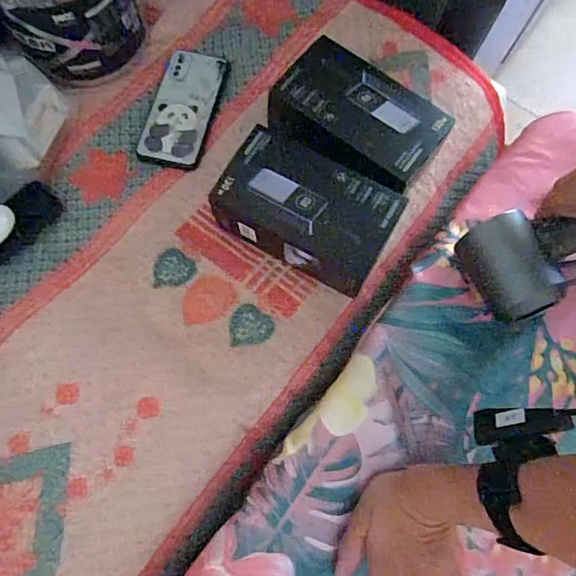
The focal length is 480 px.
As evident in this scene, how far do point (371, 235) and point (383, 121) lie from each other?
5.27 inches

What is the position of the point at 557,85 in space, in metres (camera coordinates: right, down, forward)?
(0.876, -0.655, 1.583)

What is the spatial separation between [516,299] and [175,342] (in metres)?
0.349

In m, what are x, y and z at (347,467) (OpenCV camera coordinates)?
(0.058, 0.173, 0.457)

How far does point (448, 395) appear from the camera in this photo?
1.571 ft

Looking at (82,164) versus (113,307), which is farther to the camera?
(82,164)

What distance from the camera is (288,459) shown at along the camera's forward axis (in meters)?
0.454

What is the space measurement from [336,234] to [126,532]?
34.7cm

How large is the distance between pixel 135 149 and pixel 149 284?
0.178 meters

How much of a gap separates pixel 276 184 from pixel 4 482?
0.385m

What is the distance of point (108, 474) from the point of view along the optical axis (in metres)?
0.450

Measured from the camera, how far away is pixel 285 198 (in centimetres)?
48.6

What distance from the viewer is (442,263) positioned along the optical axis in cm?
53.2

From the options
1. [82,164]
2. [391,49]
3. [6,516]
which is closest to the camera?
[6,516]

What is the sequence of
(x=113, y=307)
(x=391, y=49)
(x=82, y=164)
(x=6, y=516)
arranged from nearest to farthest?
1. (x=6, y=516)
2. (x=113, y=307)
3. (x=82, y=164)
4. (x=391, y=49)

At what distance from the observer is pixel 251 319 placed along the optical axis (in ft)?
1.705

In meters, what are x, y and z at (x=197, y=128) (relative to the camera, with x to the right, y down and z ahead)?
(-0.111, -0.196, 0.596)

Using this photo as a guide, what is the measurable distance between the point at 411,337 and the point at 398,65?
0.364 m

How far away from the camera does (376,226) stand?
18.97 inches

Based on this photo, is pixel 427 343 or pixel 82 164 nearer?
pixel 427 343

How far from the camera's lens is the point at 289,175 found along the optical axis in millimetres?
491

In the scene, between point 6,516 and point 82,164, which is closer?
point 6,516

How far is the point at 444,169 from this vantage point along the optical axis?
61.6cm
